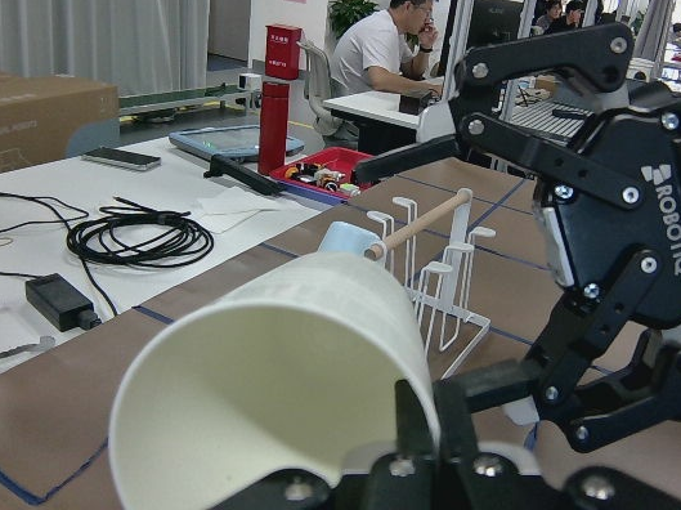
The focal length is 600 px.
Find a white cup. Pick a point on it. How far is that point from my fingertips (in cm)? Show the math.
Where the fingertips would meet: at (438, 417), depth ≈ 16.0 cm
White cup: at (269, 380), depth ≈ 20.1 cm
Ahead = object depth - fingertip depth = 20.1 - 16.0 = 4.1 cm
Right of the fingertips ≈ -5.4 cm
Down from the fingertips ≈ 0.2 cm
Distance = sqrt(ahead^2 + right^2 + down^2) = sqrt(4.1^2 + (-5.4)^2 + 0.2^2) = 6.8 cm
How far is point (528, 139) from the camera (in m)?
0.20
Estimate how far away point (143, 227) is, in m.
1.08
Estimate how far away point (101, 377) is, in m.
0.60
